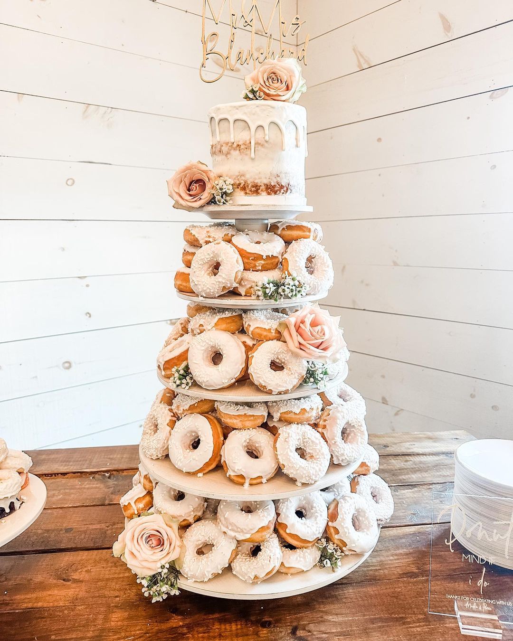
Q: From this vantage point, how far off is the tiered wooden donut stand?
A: Around 1.052 m
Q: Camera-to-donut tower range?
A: Around 1.038 m
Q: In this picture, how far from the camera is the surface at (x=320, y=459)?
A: Around 1.055 m
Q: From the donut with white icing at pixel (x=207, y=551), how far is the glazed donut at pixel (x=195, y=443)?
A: Around 0.163 m
